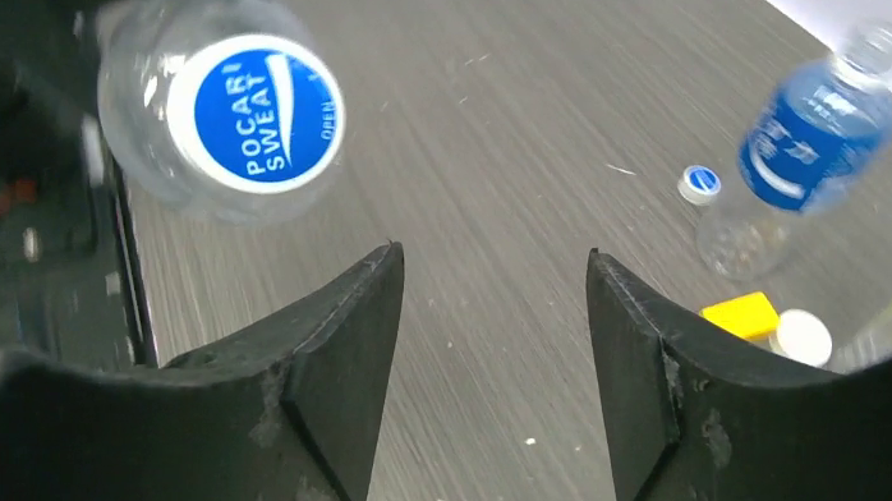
- Suppose another picture is butted against this photo's left edge. Is the cap at (799, 341) nearer that shared border than the opposite edge?
A. no
B. yes
- A. no
- If a hook dragged the wider bottle at (813, 141) horizontally until it reached the nearer side edge of the picture, would it move right or left?
A. left
B. right
- B. right
- If the gripper visits the wider bottle at (813, 141) and then comes home, is the outward part of the trip rightward as seen from the wrist camera?
A. no
B. yes
- B. yes
- If you push the cap at (799, 341) sideways from its left side, as seen from the camera, does it move away from the gripper or toward the gripper?
A. away from the gripper
B. toward the gripper
- A. away from the gripper
